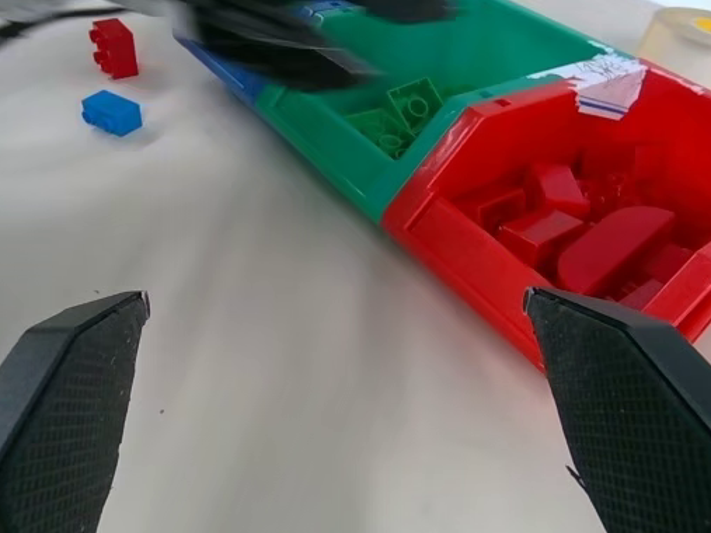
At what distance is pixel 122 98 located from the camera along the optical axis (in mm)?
341

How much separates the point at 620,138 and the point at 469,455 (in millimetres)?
211

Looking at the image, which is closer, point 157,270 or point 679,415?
point 679,415

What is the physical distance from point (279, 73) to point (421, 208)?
88 mm

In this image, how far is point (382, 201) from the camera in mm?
271

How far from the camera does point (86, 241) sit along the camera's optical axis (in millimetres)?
268

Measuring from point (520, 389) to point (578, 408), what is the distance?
161mm

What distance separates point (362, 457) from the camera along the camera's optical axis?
0.21 metres

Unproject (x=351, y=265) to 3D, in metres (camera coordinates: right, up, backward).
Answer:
(-0.002, 0.001, -0.280)

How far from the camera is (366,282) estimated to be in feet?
0.90

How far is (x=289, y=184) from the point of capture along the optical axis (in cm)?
32.2

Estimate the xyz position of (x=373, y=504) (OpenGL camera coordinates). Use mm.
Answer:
(6, -84, -196)

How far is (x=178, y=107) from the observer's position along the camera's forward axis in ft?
1.22

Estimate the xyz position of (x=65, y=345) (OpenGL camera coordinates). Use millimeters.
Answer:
(-37, -10, -68)

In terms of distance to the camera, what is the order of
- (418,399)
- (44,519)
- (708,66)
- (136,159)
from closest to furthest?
(44,519)
(418,399)
(136,159)
(708,66)

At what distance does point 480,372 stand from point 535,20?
23.8cm

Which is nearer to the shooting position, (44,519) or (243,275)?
(44,519)

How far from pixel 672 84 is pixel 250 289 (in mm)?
252

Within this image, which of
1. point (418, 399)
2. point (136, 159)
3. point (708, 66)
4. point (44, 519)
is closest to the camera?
point (44, 519)

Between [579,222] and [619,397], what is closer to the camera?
[619,397]

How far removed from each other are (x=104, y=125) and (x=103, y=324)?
0.980 feet

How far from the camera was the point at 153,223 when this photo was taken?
28.5 centimetres

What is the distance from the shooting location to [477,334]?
10.20 inches
